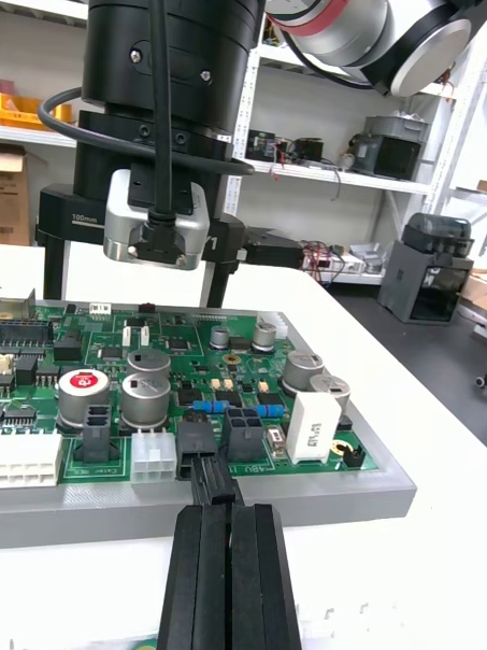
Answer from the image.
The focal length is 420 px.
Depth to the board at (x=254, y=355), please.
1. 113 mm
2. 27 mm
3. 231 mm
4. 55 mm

3.

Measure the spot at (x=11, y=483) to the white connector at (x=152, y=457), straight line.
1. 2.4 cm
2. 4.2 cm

2.

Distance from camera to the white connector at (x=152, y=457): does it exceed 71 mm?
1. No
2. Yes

2.

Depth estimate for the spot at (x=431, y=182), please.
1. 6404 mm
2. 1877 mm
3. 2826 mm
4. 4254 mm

3.

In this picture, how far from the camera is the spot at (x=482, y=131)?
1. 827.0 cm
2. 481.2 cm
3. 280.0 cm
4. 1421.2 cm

3.

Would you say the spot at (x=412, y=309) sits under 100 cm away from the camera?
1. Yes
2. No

2.

